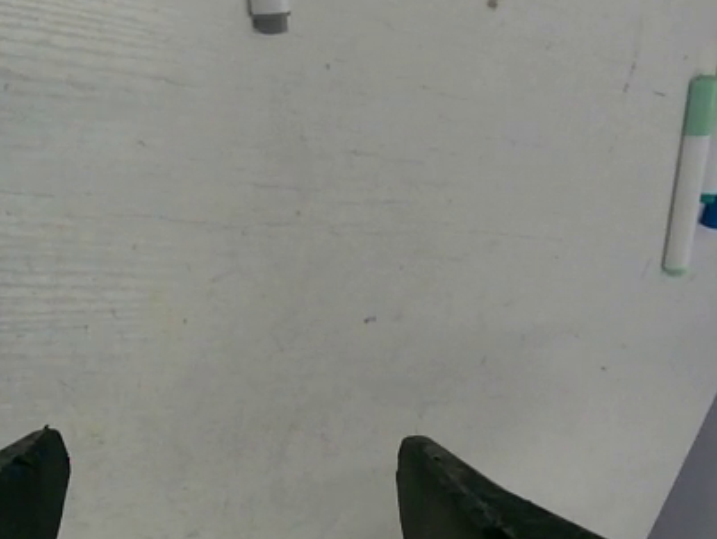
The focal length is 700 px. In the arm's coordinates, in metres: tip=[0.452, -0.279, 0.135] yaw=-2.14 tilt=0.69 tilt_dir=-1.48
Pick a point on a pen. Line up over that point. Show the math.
Pen: at (705, 86)
Where the gripper would land: (51, 282)
Error right in the image ≈ 0.361 m
Error up in the image ≈ 0.044 m
Image right, in the arm's axes = (cos(yaw), sin(yaw)) = (cos(-2.14), sin(-2.14)) = (-0.539, -0.842)
Image up, in the arm's axes = (-sin(yaw), cos(yaw)) = (0.842, -0.539)
Move = error right × image right + error up × image up = 0.361 × (-0.539, -0.842) + 0.044 × (0.842, -0.539) = (-0.158, -0.328) m
Goal = tip + move = (0.452, -0.279) + (-0.158, -0.328) = (0.294, -0.607) m
Distance to move = √((-0.158)² + (-0.328)²) = 0.364 m
Already lined up (within 0.02 m)? 0.364 ≥ 0.02, so no
